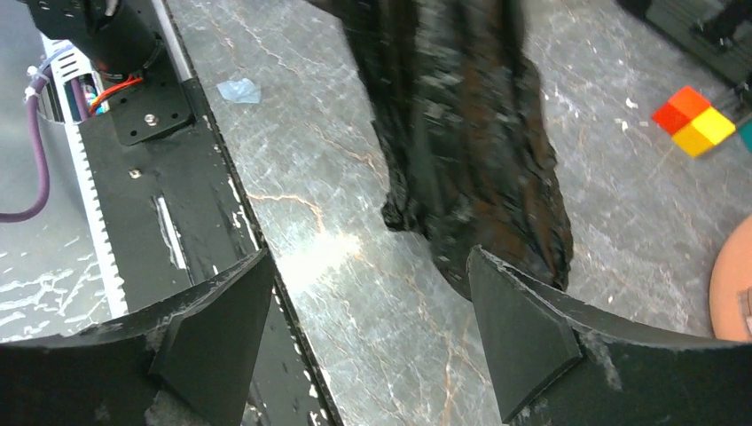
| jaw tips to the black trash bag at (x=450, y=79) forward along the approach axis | 5.7 centimetres |
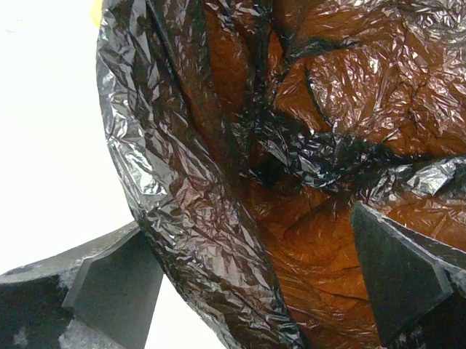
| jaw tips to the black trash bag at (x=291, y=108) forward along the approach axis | 11.4 centimetres |
